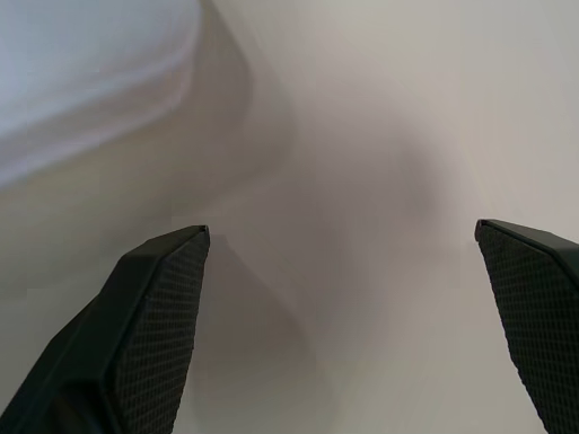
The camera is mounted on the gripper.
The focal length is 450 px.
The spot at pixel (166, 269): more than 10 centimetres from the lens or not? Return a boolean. false
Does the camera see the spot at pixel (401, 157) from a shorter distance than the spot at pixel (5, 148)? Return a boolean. false
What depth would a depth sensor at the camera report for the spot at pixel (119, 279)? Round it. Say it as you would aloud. seven centimetres
